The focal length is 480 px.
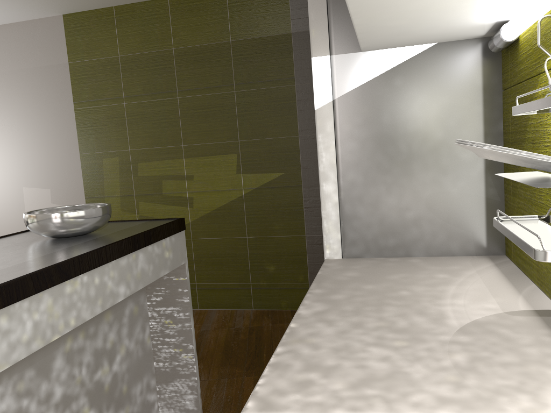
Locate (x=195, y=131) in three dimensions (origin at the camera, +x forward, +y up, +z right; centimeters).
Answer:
(416, 65, -70)

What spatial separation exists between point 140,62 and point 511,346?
4.09 m

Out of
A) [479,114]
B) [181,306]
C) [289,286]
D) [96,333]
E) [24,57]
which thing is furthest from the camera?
[24,57]

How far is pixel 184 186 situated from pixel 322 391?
148 inches

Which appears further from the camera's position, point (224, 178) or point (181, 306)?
point (224, 178)

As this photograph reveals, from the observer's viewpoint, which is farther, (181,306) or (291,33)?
(291,33)

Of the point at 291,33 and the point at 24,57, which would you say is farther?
the point at 24,57

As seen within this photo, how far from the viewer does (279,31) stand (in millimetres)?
3877

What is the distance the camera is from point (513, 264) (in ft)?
3.70

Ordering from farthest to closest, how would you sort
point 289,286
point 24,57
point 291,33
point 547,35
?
1. point 24,57
2. point 289,286
3. point 291,33
4. point 547,35

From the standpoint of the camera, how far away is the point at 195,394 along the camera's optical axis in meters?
2.16

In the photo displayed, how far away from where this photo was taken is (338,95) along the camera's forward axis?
1265mm

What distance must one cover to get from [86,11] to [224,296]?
9.29 feet

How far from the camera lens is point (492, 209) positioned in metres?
1.21

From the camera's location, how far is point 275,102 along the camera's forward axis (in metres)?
3.96

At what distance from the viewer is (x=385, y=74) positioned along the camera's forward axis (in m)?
1.23

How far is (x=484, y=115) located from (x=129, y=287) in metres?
1.22

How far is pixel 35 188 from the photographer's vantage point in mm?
4613

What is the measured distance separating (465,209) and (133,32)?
3.74m

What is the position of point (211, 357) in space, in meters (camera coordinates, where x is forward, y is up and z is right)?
(3.32, -1.05, -0.45)

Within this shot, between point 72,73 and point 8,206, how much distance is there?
149cm

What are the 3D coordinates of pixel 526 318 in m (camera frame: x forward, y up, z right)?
(0.80, -0.19, 0.42)

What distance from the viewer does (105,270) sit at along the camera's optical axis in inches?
59.4
